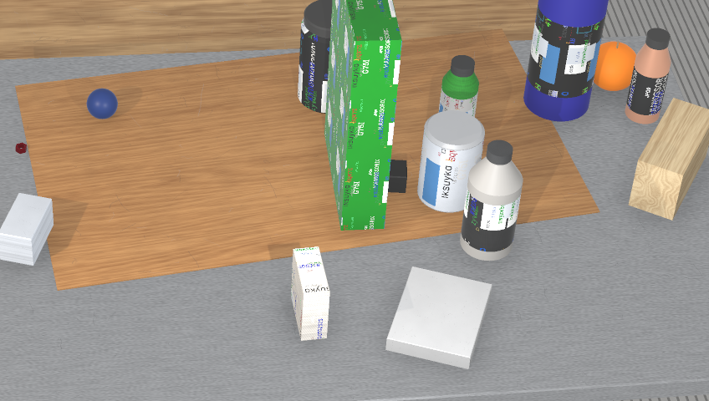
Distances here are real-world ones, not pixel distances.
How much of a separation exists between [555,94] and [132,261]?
60.5 cm

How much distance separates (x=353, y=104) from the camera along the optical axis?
207.0cm

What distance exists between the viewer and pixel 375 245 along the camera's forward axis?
2191 mm

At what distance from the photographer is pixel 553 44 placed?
2.307m

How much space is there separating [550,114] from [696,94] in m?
1.198

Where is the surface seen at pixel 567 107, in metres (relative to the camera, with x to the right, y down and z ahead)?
(0.279, -0.122, 2.370)

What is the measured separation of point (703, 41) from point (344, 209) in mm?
1653

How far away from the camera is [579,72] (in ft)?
7.656

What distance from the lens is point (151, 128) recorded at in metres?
2.327

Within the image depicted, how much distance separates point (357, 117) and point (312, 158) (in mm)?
228

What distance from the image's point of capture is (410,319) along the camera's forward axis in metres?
2.073

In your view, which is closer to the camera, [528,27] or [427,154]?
[427,154]

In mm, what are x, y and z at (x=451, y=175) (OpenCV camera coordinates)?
(118, -31, 2192)

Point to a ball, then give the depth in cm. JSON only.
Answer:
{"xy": [102, 104], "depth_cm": 230.6}

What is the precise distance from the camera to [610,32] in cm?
363.7

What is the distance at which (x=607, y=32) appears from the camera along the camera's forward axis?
363.6cm

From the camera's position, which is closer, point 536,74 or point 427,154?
point 427,154

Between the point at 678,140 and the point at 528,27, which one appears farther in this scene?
the point at 528,27
